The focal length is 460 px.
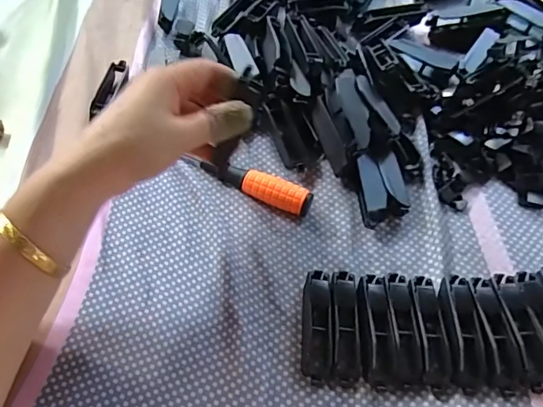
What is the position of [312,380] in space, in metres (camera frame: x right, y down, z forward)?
(0.026, 0.116, 0.297)

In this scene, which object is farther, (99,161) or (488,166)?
(488,166)

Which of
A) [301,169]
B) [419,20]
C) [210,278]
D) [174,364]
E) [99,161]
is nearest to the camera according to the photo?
[99,161]

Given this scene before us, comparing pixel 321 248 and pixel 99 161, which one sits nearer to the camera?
pixel 99 161

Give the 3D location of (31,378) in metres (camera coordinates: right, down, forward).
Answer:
(-0.160, 0.118, 0.285)

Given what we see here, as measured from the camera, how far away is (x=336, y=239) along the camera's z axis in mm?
358

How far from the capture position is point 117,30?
0.48 metres

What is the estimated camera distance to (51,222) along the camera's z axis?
9.86 inches

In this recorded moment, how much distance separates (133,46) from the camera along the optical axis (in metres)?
0.46

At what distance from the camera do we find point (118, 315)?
30.8 centimetres

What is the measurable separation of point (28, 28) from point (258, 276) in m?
0.38

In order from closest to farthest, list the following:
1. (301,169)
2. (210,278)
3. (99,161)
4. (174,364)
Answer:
1. (99,161)
2. (174,364)
3. (210,278)
4. (301,169)

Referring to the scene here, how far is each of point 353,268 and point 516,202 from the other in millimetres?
152

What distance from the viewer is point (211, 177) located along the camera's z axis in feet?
1.25

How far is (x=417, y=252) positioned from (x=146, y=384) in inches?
8.59

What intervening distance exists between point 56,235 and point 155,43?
0.28m

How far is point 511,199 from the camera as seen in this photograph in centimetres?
39.4

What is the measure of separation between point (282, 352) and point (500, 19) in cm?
42.4

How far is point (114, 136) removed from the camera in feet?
0.81

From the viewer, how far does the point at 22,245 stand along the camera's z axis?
243mm

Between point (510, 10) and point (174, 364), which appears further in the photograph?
point (510, 10)

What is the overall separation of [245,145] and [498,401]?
0.26m

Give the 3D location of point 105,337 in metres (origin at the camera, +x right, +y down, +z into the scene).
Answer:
(-0.114, 0.093, 0.298)
